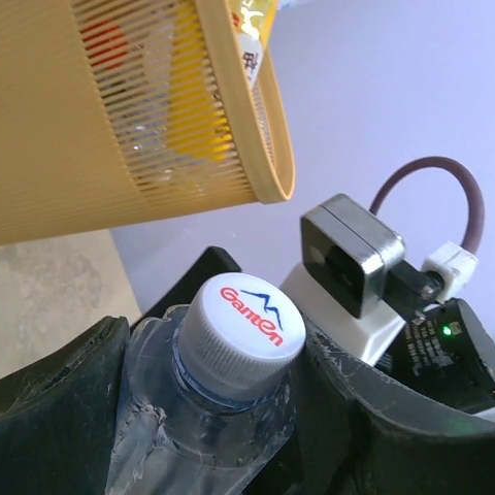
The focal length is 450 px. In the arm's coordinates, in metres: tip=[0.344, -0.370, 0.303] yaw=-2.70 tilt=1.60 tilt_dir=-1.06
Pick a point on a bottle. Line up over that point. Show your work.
Bottle: pixel (204, 417)
Spot straight below the gripper: left of the image
Offset right in the image ~ 0.000 m
Offset up in the image ~ -0.032 m
Image right, in the arm's axes = (cos(yaw), sin(yaw)) = (cos(-2.70), sin(-2.70)) = (-0.904, -0.427)
Image up, in the arm's axes = (-sin(yaw), cos(yaw)) = (0.427, -0.904)
Move = offset right * image right + offset up * image up = 0.000 * (-0.904, -0.427) + (-0.032) * (0.427, -0.904) = (-0.014, 0.029) m
Target = tip + move = (0.344, -0.370) + (-0.014, 0.029) = (0.330, -0.341) m
Distance to move = sqrt((-0.014)**2 + 0.029**2) = 0.032 m
Lined up before the move (within 0.02 m)? 0.032 >= 0.02, so no
